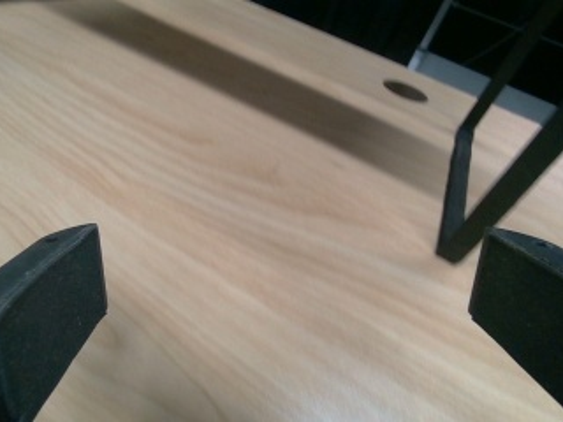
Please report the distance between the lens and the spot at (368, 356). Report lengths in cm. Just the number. 19.5
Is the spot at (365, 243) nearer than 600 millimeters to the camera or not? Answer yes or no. yes
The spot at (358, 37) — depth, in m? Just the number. 1.695
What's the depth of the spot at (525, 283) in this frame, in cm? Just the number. 8.0
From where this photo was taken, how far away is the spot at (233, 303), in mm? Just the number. 195
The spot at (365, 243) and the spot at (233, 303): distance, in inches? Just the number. 4.2
